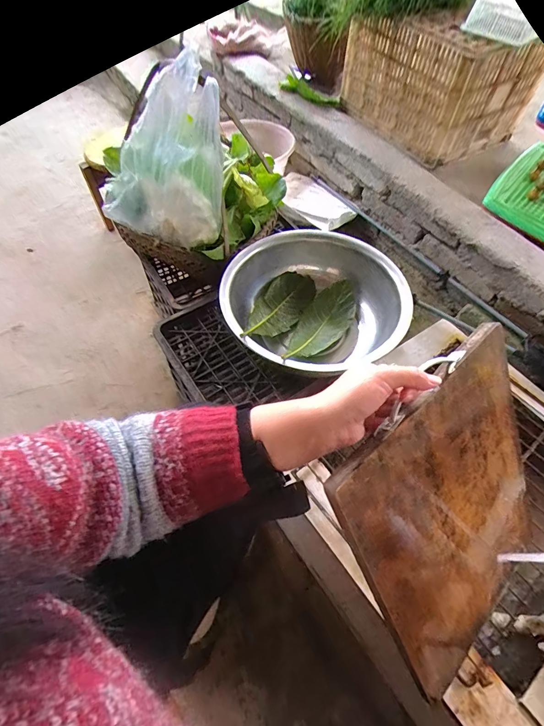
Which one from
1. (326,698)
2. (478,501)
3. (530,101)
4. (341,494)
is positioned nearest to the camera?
(341,494)

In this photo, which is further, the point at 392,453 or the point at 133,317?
the point at 133,317

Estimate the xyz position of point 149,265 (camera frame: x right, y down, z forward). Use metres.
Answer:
(-0.317, -0.253, 0.906)

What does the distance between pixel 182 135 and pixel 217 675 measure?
38.30 inches

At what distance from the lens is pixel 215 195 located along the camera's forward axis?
68.7cm

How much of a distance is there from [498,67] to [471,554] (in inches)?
40.08

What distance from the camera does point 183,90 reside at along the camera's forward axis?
1.807 ft

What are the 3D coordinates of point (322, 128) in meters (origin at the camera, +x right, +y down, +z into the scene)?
(0.145, -0.675, 1.009)

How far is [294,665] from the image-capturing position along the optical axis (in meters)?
0.68

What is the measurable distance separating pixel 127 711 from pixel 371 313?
71.1 cm

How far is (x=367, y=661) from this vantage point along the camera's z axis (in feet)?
2.28

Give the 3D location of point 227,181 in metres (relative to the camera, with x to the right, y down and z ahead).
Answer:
(-0.093, -0.381, 0.735)

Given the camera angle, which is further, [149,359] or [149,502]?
[149,359]

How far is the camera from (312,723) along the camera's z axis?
25.54 inches

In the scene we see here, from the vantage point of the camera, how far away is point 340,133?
0.98 meters

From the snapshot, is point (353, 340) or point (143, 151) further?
point (353, 340)

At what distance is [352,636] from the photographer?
28.02 inches

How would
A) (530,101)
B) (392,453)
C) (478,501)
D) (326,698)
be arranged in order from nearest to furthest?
(392,453)
(478,501)
(326,698)
(530,101)

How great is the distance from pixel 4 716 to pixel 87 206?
4.498ft

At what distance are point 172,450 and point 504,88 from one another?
3.742ft

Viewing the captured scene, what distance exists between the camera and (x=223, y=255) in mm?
777

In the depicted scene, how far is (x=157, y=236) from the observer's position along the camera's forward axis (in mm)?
749

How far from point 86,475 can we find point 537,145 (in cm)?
124.5
